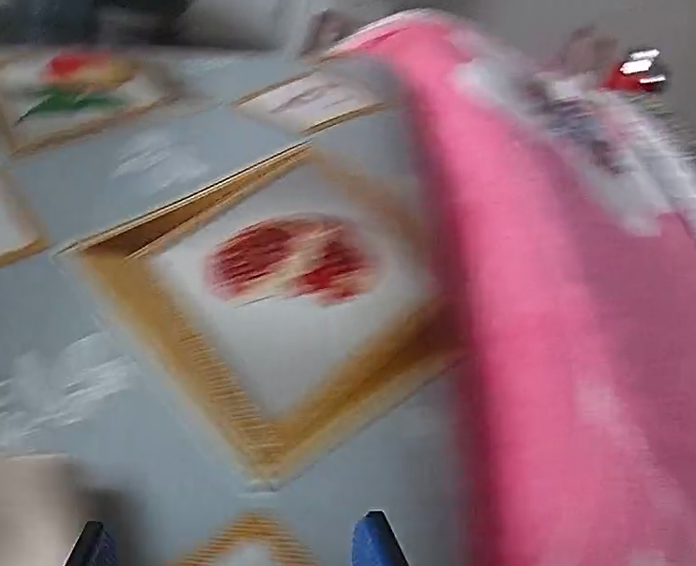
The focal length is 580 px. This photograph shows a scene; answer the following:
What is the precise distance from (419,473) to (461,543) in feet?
0.07

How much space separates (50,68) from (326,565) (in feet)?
0.98

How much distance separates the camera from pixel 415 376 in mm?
179

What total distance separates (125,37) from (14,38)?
14.85 inches

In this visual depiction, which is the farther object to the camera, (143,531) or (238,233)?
(238,233)

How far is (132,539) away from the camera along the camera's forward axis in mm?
123

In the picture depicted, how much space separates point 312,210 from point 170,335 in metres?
0.09

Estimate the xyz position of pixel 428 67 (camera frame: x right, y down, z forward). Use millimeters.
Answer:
(60, -150, 382)

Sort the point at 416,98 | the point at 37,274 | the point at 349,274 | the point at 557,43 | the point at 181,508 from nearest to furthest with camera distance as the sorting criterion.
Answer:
the point at 181,508 < the point at 37,274 < the point at 349,274 < the point at 416,98 < the point at 557,43

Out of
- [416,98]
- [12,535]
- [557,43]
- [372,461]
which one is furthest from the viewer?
[557,43]

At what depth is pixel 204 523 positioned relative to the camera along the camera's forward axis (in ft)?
0.43

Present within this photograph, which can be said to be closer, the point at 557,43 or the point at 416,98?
the point at 416,98

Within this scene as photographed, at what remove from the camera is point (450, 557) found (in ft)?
0.46

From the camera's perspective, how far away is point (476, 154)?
29.7 cm

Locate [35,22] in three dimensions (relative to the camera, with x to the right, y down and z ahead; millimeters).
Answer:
(-786, -753, 1292)

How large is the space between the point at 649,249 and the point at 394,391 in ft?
0.69

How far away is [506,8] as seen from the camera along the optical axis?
167.5cm

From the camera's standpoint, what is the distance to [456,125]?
31.9 cm

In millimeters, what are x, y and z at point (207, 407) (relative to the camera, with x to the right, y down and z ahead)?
(-40, 35, 158)

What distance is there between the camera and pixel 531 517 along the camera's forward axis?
153 mm

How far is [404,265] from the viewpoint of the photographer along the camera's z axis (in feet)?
0.71
